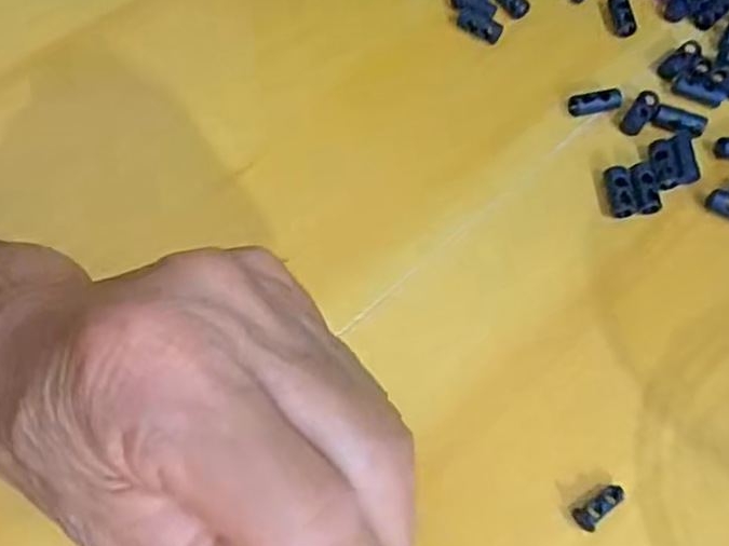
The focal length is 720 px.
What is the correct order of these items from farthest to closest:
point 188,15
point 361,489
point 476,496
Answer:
point 188,15 → point 476,496 → point 361,489

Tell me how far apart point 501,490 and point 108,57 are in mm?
218

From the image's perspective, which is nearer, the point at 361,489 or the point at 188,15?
the point at 361,489

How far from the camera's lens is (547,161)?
273 mm

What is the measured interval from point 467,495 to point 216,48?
0.193 meters

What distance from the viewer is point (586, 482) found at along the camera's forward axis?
0.722 feet

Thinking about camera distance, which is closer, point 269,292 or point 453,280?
point 269,292

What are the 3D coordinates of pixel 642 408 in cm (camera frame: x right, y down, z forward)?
(8.7, 4.3, 23.3)

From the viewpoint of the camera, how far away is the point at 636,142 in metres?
0.278

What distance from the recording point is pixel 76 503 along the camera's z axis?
0.141m

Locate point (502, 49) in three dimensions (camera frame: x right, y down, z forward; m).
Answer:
(0.055, -0.090, 0.294)

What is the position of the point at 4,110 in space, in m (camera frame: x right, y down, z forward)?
(-0.137, -0.062, 0.267)

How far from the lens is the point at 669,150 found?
27.3 centimetres

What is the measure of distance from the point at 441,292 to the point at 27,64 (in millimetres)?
184

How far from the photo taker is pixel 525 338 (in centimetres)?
24.0

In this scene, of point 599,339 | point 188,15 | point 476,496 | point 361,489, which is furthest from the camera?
point 188,15

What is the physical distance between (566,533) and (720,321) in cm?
9.3

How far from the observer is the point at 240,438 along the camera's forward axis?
0.122 metres

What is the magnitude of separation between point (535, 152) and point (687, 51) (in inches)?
3.17

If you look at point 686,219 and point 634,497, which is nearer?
point 634,497

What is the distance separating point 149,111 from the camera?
0.279 m

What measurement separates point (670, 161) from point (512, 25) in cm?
8.4

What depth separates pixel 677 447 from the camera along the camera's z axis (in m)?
0.228
